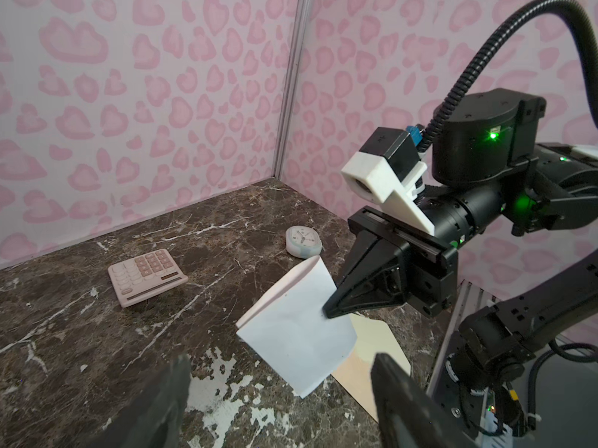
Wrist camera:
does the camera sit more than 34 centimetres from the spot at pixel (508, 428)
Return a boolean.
true

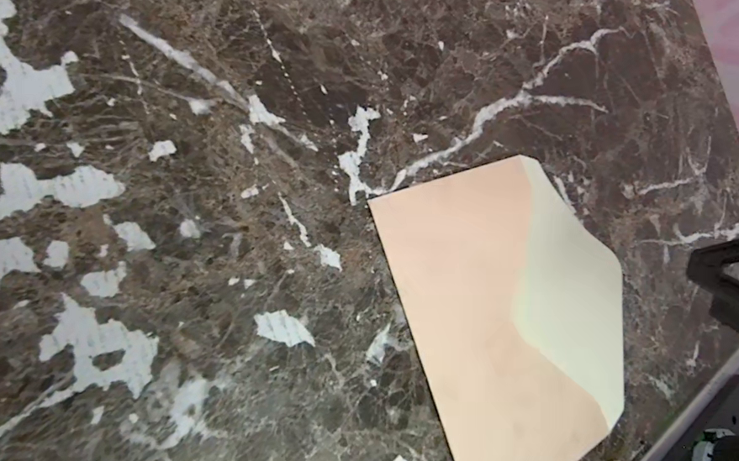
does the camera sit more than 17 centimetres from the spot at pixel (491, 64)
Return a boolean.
true

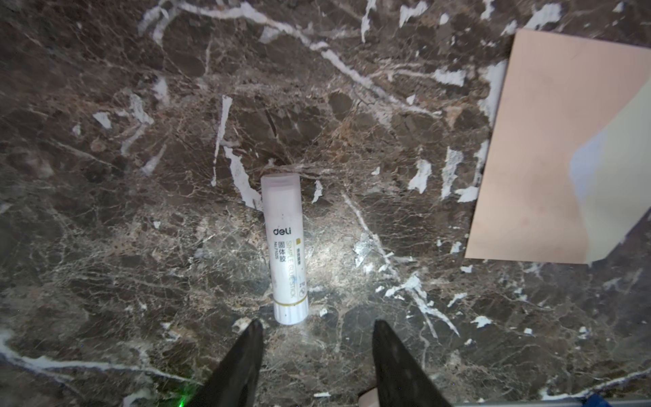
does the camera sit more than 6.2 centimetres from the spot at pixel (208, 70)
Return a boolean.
true

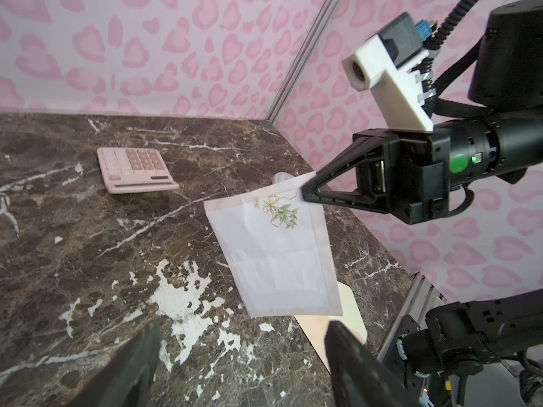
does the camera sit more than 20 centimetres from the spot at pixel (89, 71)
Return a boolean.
true

